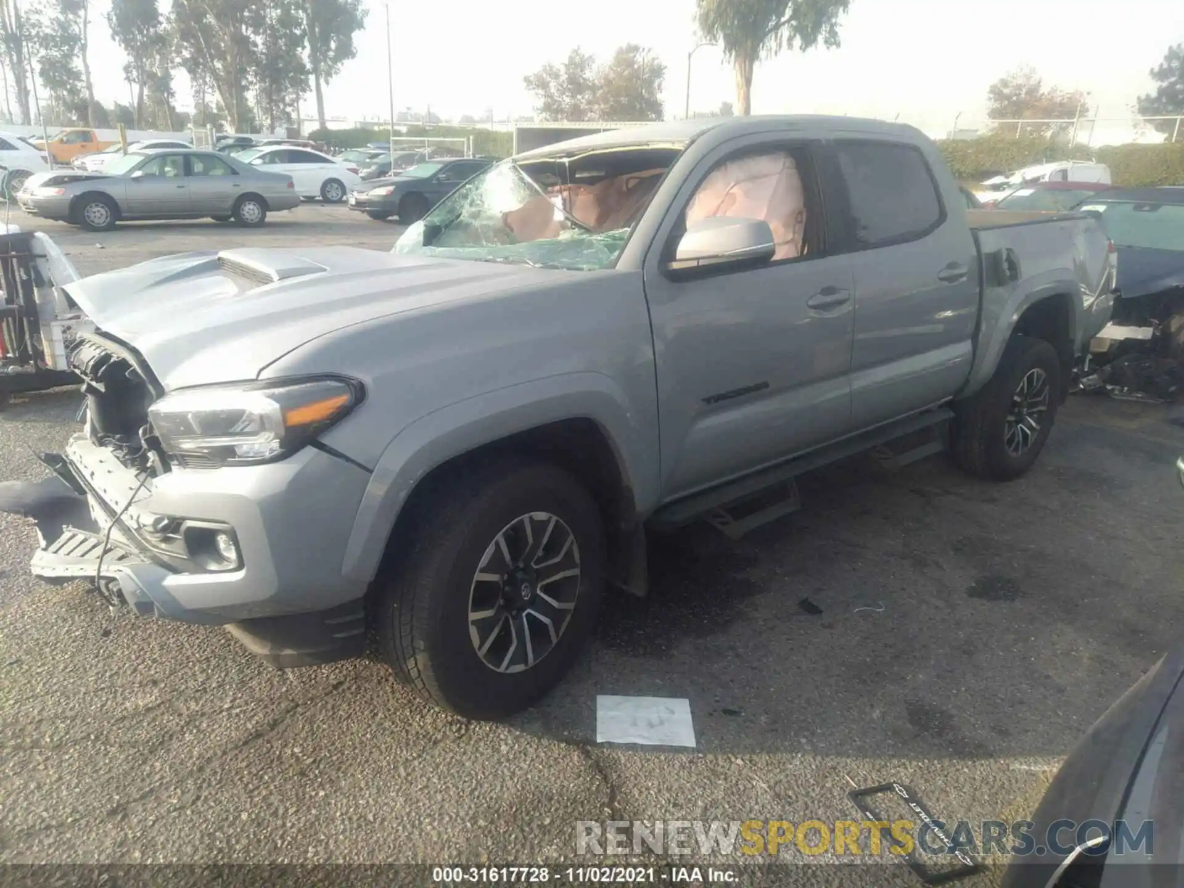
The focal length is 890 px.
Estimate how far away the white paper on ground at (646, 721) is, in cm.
291.8
